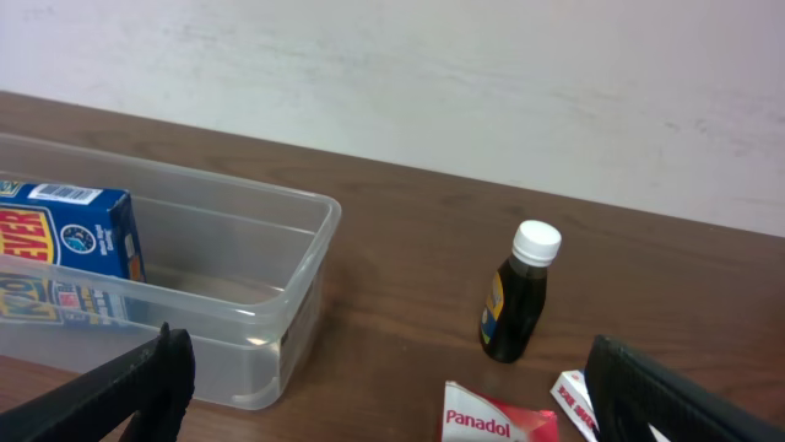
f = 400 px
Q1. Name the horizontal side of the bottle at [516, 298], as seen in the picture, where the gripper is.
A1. left

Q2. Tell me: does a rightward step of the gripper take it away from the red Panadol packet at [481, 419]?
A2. No

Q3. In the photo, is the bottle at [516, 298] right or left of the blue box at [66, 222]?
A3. right

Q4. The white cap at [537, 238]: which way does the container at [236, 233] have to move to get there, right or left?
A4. right

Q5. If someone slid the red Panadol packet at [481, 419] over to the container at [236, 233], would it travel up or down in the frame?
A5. up

